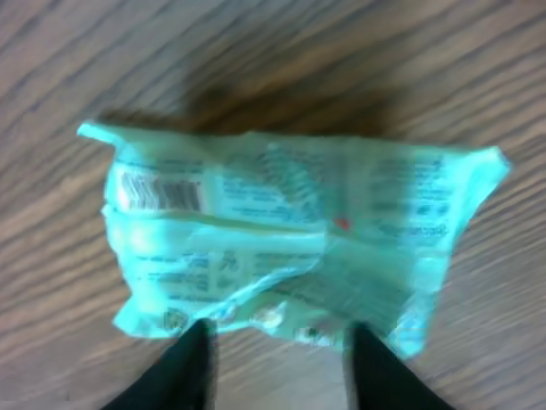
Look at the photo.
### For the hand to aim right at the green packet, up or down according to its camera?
up

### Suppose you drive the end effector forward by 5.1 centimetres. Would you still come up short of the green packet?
no

